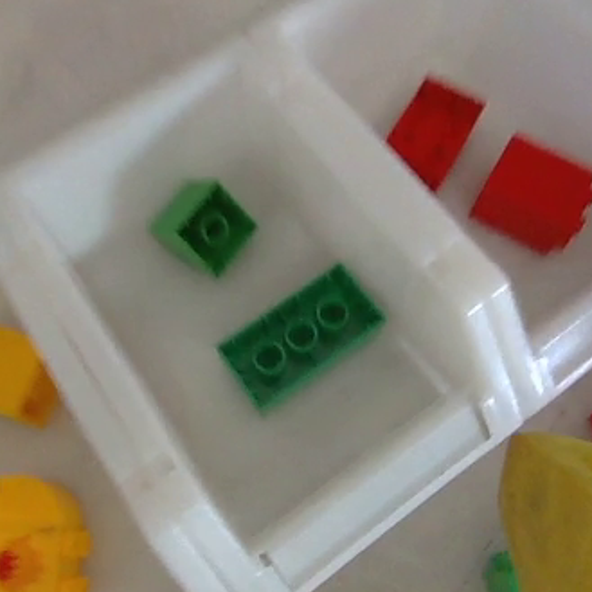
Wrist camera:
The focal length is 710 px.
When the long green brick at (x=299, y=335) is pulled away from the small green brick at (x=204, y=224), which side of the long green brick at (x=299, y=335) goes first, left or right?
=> right
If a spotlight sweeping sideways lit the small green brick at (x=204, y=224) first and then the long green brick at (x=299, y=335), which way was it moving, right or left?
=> right
